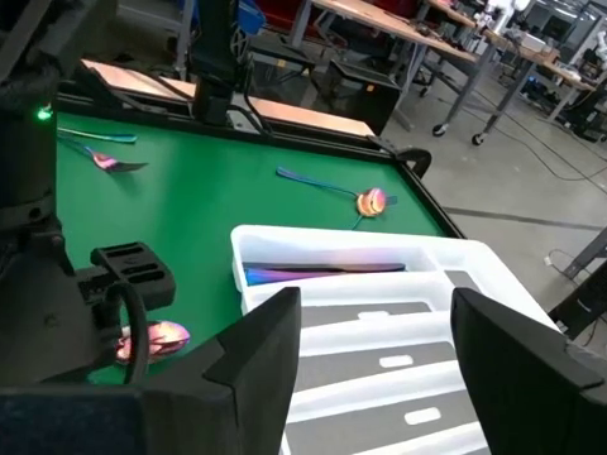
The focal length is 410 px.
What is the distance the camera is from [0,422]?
0.124 ft

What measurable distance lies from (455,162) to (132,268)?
3575 mm

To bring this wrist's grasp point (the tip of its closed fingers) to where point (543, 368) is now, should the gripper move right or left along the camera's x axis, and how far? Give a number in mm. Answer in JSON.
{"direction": "right", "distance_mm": 19}

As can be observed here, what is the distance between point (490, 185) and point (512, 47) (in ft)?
4.00

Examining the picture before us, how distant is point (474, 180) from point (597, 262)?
111.0 centimetres

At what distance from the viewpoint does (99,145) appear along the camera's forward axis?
0.54 meters

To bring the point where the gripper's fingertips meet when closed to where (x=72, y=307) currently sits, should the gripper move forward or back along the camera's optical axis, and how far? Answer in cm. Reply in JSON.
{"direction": "forward", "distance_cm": 8.2}

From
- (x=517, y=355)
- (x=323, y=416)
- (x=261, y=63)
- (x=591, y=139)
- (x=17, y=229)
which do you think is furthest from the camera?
(x=591, y=139)

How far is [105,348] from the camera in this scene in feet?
0.66

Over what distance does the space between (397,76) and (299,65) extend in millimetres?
1584

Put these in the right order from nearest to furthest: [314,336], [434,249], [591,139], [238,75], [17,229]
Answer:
[17,229] < [314,336] < [434,249] < [238,75] < [591,139]

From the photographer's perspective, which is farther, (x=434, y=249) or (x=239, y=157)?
(x=239, y=157)

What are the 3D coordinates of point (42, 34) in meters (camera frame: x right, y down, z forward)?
(-0.103, -0.076, 0.170)

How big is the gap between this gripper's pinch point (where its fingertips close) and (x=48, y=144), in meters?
0.16

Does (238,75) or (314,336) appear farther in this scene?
(238,75)

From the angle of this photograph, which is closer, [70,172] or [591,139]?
[70,172]

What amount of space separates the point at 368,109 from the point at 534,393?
8.933 ft

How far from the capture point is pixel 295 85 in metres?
2.75

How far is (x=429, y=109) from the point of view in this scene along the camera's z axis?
14.593 feet

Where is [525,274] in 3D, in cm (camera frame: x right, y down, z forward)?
(140.1, 29.9, 246.2)

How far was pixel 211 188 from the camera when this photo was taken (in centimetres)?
54.7

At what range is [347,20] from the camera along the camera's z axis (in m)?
3.50

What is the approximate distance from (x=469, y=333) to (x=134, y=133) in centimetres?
58.3

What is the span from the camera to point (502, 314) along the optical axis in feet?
0.28

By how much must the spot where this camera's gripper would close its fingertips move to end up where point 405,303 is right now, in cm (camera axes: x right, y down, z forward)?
(10.4, 7.4, 38.2)

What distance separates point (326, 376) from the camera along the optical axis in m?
0.38

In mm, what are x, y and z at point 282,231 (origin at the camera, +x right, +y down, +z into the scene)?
(-22, 5, 451)
